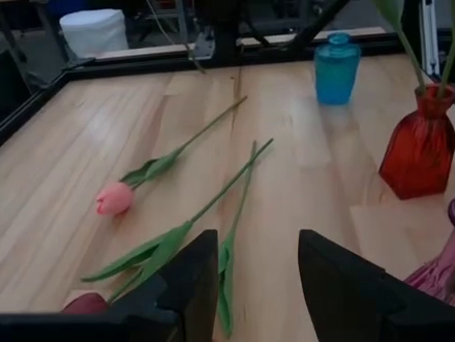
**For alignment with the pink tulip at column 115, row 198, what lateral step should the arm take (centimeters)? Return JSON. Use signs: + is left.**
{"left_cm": 13.9}

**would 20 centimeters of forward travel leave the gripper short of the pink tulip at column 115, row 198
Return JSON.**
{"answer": true}

